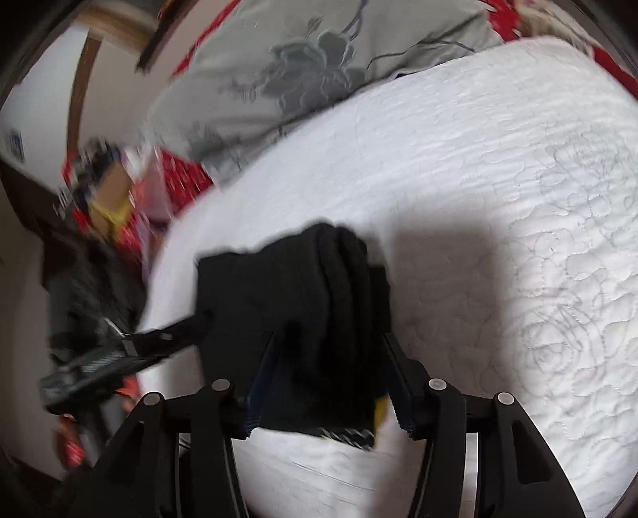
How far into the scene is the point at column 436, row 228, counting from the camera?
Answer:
about 0.147 m
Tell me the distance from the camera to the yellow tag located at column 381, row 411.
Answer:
about 0.127 m
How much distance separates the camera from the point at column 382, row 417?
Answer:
about 0.125 m
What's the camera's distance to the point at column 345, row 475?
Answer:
about 0.123 m
